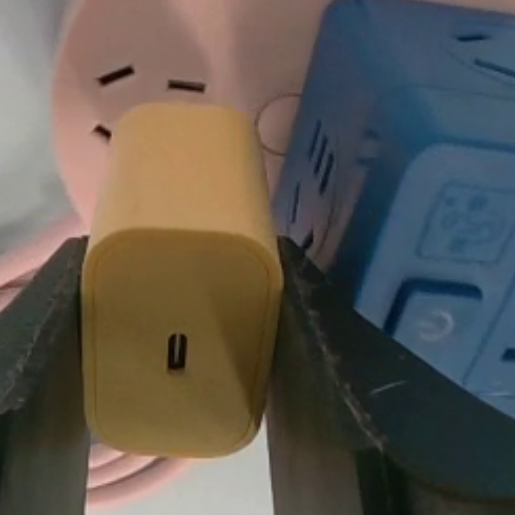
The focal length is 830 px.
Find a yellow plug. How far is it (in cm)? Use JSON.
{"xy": [179, 291], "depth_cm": 11.9}
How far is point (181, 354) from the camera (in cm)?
12.4
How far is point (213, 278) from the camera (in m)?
0.118
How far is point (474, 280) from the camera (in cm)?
12.1
